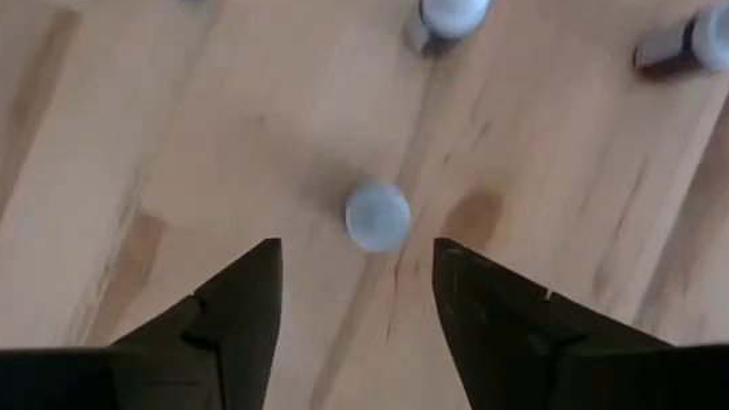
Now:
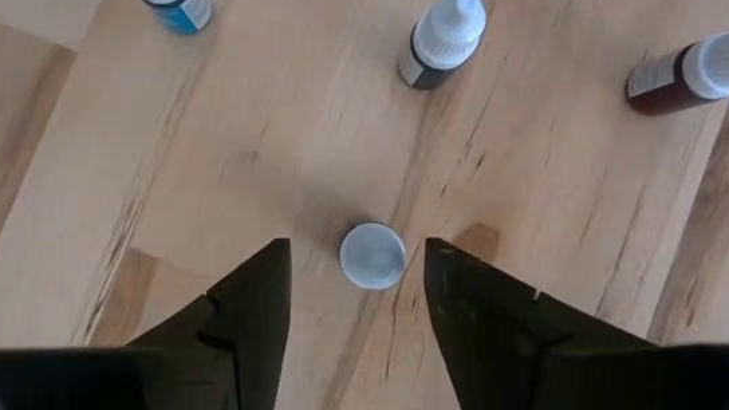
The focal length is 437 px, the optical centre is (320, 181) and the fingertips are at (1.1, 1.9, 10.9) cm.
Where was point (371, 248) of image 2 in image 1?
[376, 213]
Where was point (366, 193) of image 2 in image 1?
[371, 159]
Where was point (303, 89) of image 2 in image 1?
[310, 55]
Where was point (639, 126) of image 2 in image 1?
[646, 96]
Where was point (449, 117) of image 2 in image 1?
[455, 85]
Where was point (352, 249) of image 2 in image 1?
[358, 213]
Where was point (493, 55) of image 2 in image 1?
[502, 21]
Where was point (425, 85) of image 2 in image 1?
[432, 52]
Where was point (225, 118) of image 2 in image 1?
[232, 85]
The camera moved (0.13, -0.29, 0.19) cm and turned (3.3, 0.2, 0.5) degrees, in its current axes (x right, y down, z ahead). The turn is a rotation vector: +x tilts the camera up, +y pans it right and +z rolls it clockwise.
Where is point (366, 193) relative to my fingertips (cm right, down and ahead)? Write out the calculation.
Match in image 1: (371, 159)
Lens distortion: small
Corrected for the turn = (371, 159) rotated by (-3.3, -0.2, -0.5) degrees = (369, 184)
Parallax in y = 184 - 193 = -9 px, too small to triangulate
Depth by eye ~ 15.0 cm
Right of the camera = (x - centre x) * depth / focal length = (366 - 320) * 15.0 / 437 = 1.6 cm
Down from the camera = (y - centre y) * depth / focal length = (193 - 181) * 15.0 / 437 = 0.4 cm
From the fingertips = (right, down, depth) - fingertips = (1.6, 0.4, 15.0) - (1.1, 1.9, 10.9) = (0.5, -1.5, 4.1) cm
Would the fingertips close on that exact spot? no
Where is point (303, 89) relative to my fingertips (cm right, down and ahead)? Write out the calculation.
Match in image 1: (310, 55)
Lens distortion: small
Corrected for the turn = (310, 55) rotated by (-3.3, -0.2, -0.5) degrees = (308, 82)
Parallax in y = 82 - 89 = -7 px, too small to triangulate
Depth by eye ~ 15.2 cm
Right of the camera = (x - centre x) * depth / focal length = (303 - 320) * 15.2 / 437 = -0.6 cm
Down from the camera = (y - centre y) * depth / focal length = (89 - 181) * 15.2 / 437 = -3.2 cm
From the fingertips = (right, down, depth) - fingertips = (-0.6, -3.2, 15.2) - (1.1, 1.9, 10.9) = (-1.7, -5.1, 4.3) cm
Would the fingertips close on that exact spot? no
